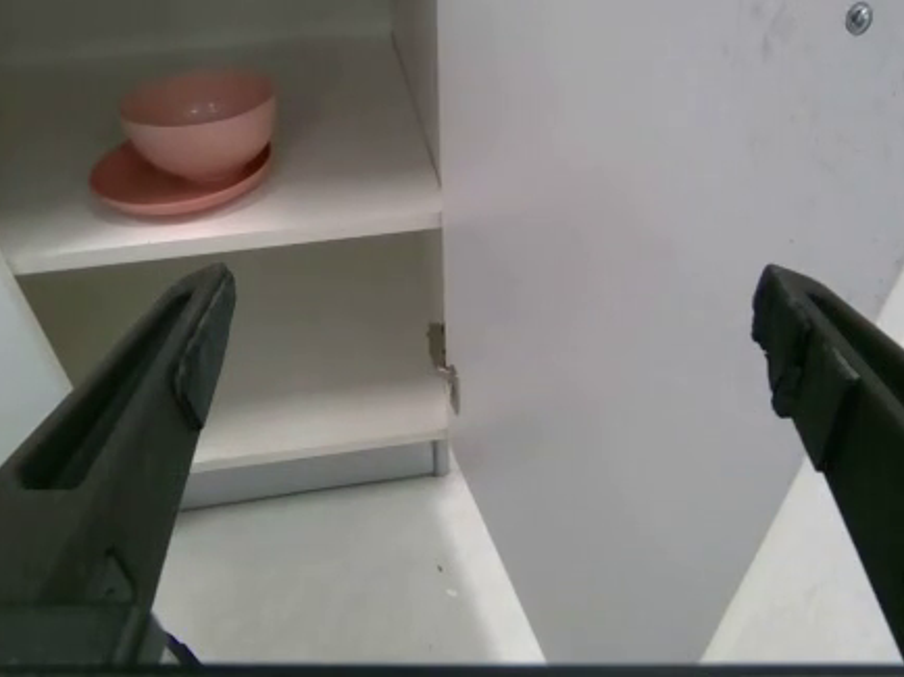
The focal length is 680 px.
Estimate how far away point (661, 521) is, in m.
0.34
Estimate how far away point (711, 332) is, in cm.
26.7
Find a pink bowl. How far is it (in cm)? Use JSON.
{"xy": [173, 105], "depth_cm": 66.1}
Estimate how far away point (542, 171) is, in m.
0.38
